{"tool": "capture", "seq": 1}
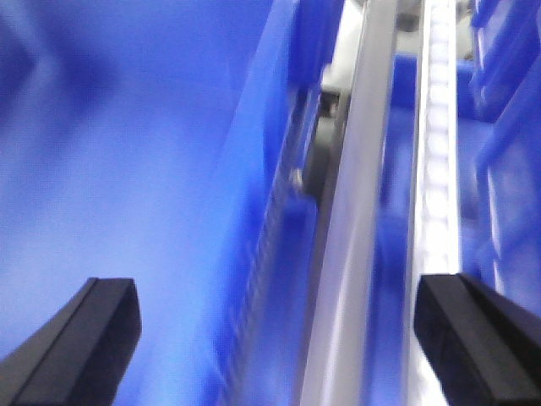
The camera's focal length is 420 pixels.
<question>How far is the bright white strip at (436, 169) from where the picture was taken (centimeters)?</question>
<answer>41.8 centimetres</answer>
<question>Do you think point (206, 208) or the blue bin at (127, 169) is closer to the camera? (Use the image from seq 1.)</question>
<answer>point (206, 208)</answer>
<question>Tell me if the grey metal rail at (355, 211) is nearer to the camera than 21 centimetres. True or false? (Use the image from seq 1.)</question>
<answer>false</answer>
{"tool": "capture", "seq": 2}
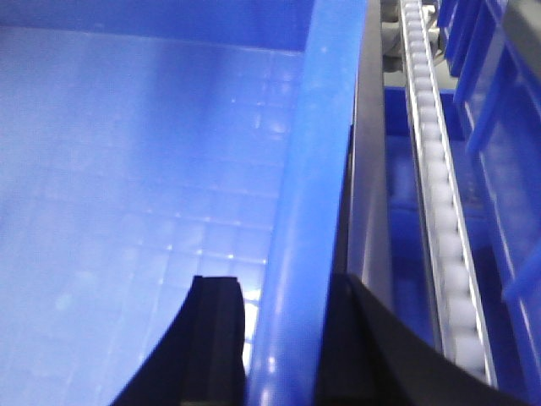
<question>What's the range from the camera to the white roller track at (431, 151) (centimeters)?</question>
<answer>50.7 centimetres</answer>
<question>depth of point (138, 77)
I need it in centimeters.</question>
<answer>30.9 centimetres</answer>
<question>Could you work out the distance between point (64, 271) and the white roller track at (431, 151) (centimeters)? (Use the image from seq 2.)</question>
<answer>41.6 centimetres</answer>
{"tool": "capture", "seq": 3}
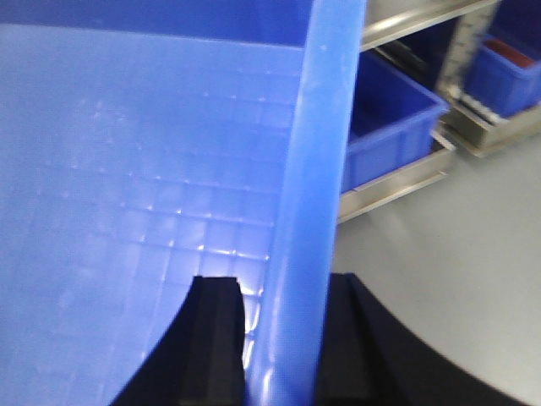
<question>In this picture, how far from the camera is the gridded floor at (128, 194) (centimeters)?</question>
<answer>27.6 centimetres</answer>
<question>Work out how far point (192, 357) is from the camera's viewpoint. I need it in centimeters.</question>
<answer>8.1 centimetres</answer>
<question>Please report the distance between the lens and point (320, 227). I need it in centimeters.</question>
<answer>12.8 centimetres</answer>
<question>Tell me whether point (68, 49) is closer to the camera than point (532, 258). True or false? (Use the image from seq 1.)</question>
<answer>false</answer>
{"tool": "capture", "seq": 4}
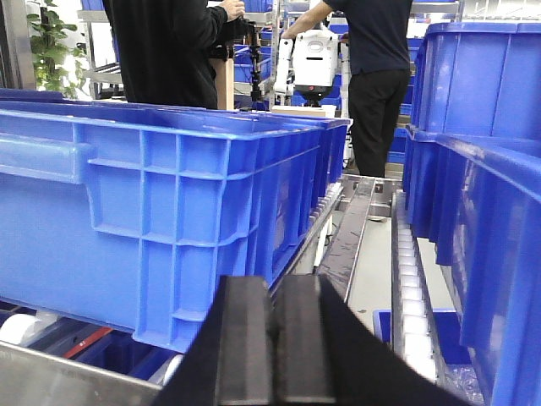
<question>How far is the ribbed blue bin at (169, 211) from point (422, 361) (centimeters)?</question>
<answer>23.7 centimetres</answer>
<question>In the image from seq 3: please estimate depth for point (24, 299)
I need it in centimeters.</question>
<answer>26.6 centimetres</answer>
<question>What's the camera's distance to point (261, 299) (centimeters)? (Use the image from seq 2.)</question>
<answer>9.5 centimetres</answer>
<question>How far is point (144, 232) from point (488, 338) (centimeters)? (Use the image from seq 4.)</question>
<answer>25.0 centimetres</answer>
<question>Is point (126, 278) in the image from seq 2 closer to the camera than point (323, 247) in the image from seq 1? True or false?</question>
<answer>true</answer>
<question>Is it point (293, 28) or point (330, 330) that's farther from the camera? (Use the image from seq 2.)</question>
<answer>point (293, 28)</answer>
